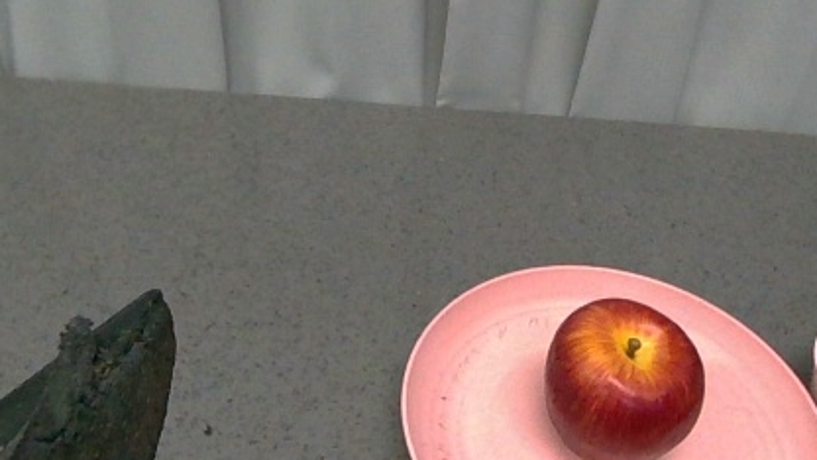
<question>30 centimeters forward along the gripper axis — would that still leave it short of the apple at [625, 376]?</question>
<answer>no</answer>
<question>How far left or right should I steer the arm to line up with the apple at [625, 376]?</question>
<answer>right by 0.089 meters</answer>
